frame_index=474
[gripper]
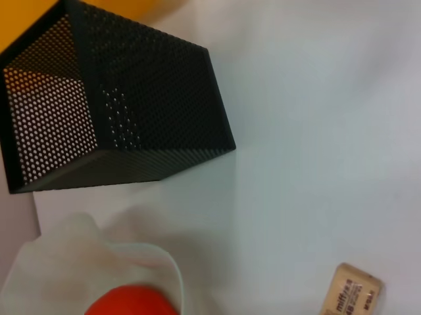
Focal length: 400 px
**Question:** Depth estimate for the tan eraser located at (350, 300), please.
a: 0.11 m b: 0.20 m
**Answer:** b

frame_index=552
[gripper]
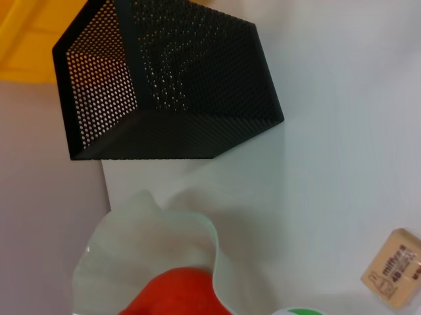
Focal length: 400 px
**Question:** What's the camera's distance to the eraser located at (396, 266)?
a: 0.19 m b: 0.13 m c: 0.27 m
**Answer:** a

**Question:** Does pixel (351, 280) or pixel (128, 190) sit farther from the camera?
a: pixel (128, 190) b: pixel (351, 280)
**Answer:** a

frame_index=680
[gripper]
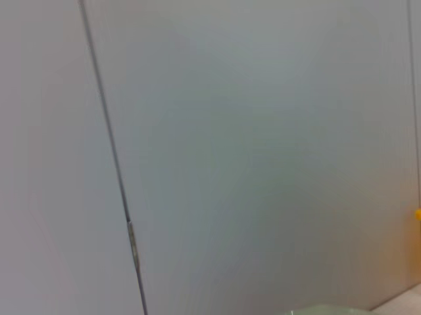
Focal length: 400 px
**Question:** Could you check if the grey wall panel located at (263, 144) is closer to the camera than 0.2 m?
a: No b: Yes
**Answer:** a

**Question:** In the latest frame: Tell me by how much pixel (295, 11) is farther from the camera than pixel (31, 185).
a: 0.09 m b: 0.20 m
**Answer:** a

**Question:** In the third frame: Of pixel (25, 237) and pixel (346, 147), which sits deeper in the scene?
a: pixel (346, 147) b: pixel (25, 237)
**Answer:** a

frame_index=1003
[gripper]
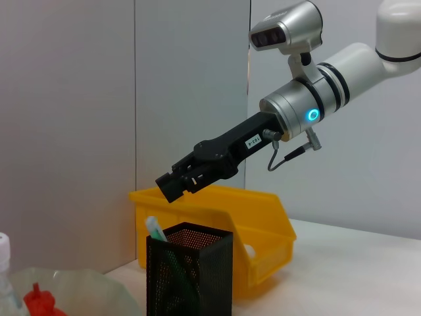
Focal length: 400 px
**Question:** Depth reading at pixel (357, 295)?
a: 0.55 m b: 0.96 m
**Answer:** a

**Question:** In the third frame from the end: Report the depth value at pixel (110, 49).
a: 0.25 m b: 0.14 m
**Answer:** a

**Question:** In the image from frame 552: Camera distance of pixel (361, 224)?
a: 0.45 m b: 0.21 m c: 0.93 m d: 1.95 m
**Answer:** b

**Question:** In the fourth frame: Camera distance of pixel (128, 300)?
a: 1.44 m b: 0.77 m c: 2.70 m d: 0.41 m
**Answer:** d

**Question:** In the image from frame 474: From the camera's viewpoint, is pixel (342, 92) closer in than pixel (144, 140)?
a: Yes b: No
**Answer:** b

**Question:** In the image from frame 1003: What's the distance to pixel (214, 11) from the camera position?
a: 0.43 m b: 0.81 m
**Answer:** b

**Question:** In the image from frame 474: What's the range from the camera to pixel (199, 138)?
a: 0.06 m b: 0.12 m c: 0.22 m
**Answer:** c

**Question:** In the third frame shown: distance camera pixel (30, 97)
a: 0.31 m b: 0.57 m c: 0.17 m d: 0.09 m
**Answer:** a

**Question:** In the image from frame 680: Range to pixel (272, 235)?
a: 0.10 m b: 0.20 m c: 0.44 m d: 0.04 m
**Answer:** c

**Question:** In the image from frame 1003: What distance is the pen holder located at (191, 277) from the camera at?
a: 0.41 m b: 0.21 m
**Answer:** a

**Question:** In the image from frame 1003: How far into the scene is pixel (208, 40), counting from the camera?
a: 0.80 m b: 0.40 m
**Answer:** a

